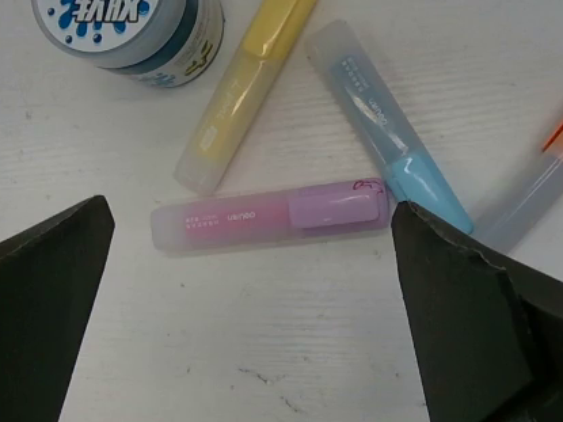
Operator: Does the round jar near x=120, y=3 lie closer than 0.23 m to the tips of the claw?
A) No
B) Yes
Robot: B
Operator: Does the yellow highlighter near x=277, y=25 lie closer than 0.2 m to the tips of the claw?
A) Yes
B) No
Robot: A
